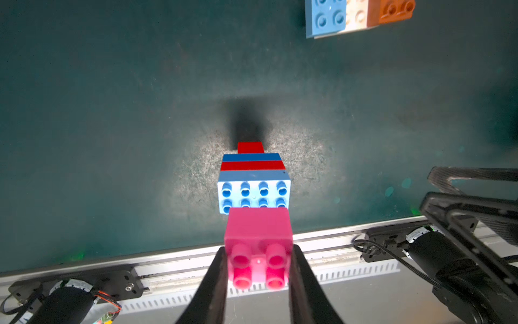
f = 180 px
[request] i need to know: does the blue brick at column 324, row 11 go farther from the camera or closer to the camera when it's moved to the pink brick at column 258, row 233?
[reply] closer
[request] Is the pink brick at column 258, row 233 too wide for gripper fingers that max out at 0.68 inches? Yes or no?
[reply] yes
[request] To get the pink brick at column 258, row 233 onto the blue brick at column 324, row 11, is the required image direction down or up?
[reply] up
